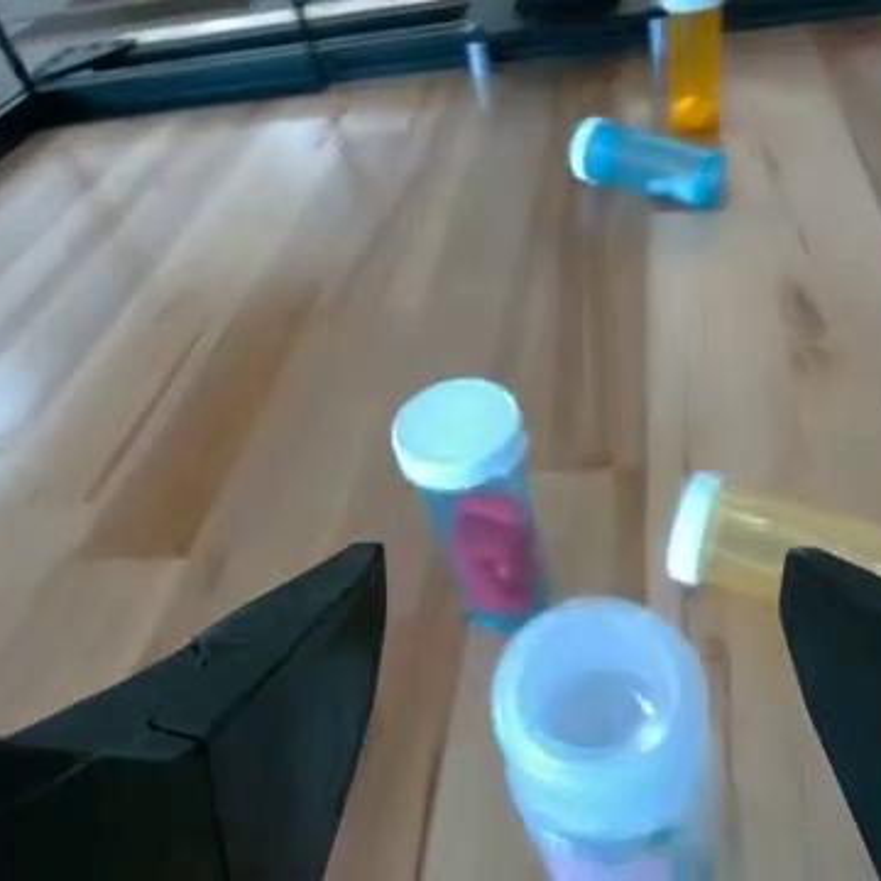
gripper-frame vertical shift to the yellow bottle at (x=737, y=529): Down: 1.0 in.
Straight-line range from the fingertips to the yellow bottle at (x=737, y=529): 3.2 in.
